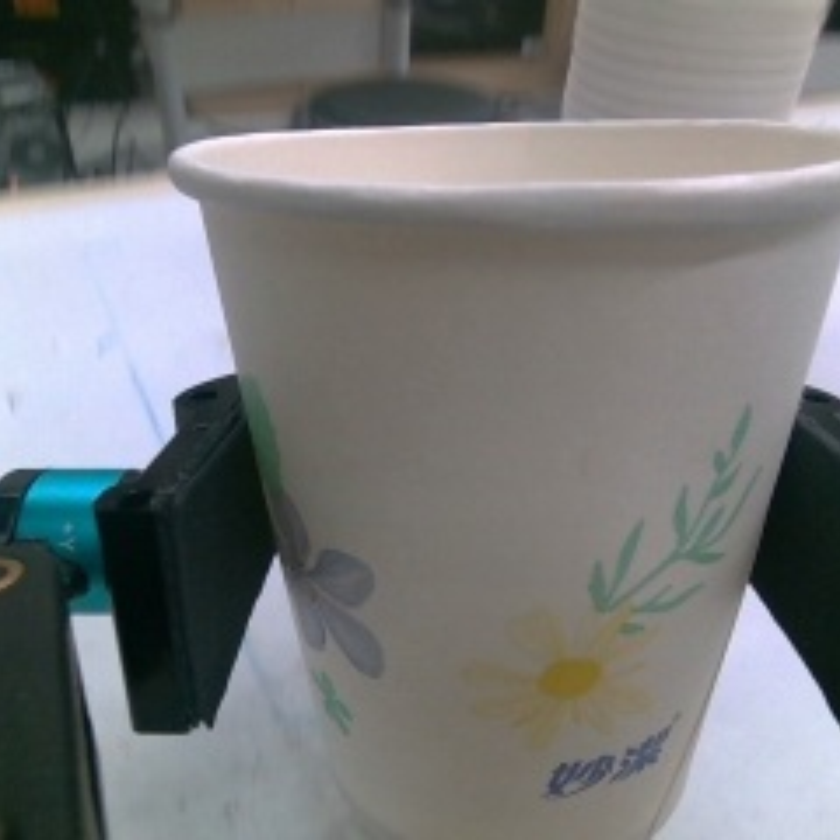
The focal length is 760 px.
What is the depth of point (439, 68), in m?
2.613
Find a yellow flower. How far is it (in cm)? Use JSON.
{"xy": [572, 687], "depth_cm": 7.9}
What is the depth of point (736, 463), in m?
0.071
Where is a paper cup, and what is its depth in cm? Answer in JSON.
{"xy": [705, 61], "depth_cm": 21.0}
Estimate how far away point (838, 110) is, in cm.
51.6
